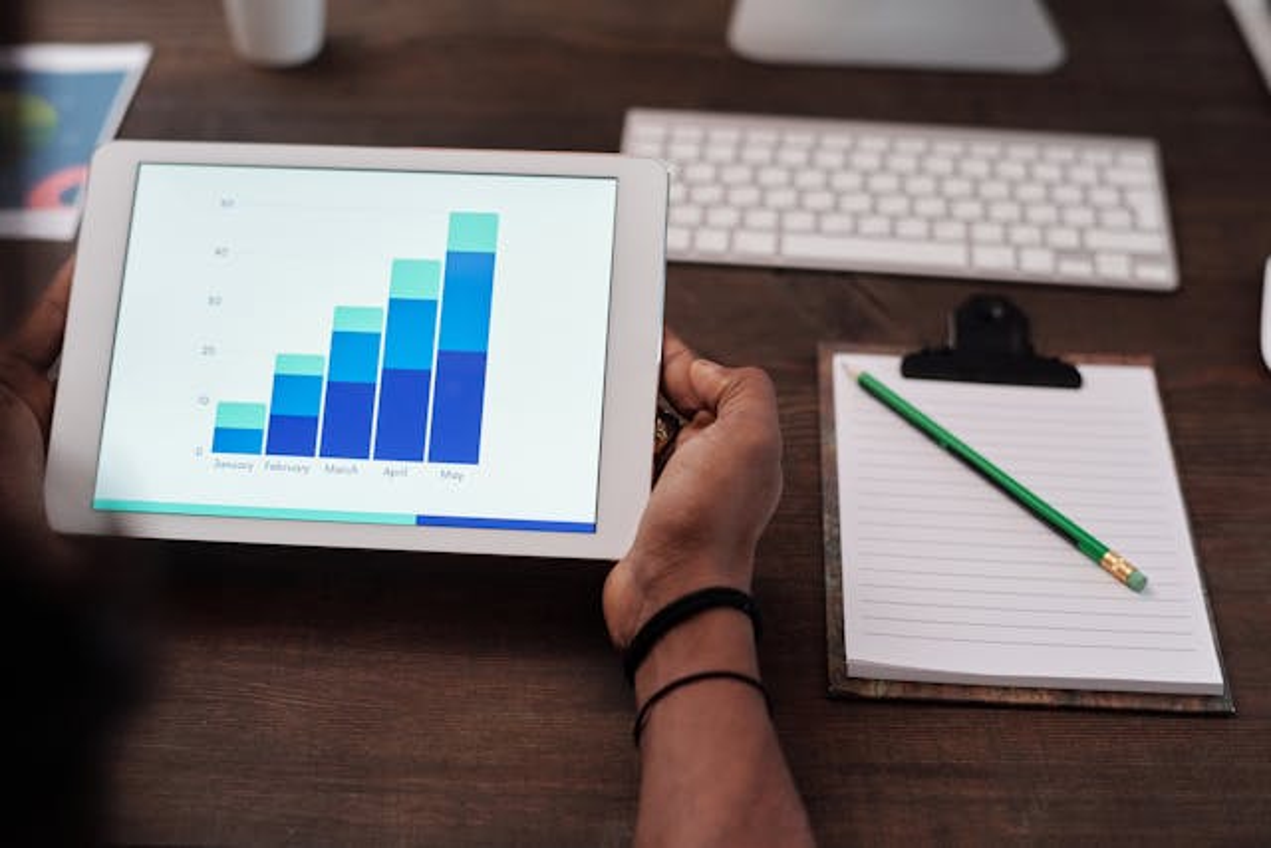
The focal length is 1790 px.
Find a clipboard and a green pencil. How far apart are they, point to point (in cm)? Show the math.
Clipboard: pixel (1001, 364), depth ≈ 81.7 cm
Green pencil: pixel (1007, 483), depth ≈ 77.3 cm
Offset across the image ≈ 5.3 cm
Depth offset = 81.7 - 77.3 = 4.4 cm
Distance = sqrt(offset across the image^2 + depth offset^2) = sqrt(5.3^2 + 4.4^2) = 6.9 cm
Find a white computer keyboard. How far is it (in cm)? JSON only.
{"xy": [912, 197], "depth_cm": 87.5}
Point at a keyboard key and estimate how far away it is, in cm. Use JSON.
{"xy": [872, 251], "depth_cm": 85.9}
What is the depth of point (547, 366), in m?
0.730
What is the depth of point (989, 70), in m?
0.946
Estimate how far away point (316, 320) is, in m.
0.736
